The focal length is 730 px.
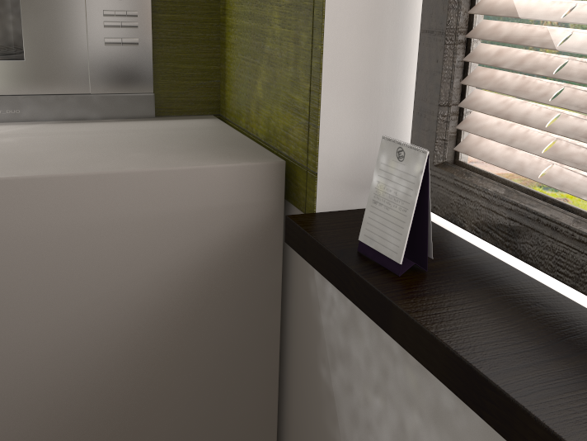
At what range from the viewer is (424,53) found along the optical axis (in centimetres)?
117

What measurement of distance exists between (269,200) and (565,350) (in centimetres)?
64

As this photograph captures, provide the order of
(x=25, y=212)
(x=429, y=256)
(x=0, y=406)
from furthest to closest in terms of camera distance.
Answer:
(x=0, y=406) > (x=25, y=212) > (x=429, y=256)

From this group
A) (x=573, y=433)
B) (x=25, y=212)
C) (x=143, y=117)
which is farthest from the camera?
(x=143, y=117)

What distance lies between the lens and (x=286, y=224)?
1.22m

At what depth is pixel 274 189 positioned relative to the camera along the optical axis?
1.30m

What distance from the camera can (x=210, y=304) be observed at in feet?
4.35

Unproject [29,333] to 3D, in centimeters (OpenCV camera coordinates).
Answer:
(-43, 19, 122)

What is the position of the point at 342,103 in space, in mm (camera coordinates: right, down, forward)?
(81, -191, 1198)

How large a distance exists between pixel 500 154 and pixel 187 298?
0.59 metres

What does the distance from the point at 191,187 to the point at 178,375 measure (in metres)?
0.35

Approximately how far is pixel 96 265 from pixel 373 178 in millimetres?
497

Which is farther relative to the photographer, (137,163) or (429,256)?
(137,163)

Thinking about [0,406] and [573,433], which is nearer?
[573,433]

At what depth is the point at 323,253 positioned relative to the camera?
1.09 metres

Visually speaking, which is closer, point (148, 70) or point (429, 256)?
point (429, 256)

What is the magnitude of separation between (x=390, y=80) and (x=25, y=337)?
2.42 feet

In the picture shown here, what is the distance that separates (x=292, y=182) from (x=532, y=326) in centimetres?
58

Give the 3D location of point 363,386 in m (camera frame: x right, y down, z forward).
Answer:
(0.11, 0.25, 1.12)

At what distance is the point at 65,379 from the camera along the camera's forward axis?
1265 millimetres

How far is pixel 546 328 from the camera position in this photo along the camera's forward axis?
0.84 metres

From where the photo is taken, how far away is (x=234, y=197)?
1280 mm

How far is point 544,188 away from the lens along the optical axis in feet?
30.0
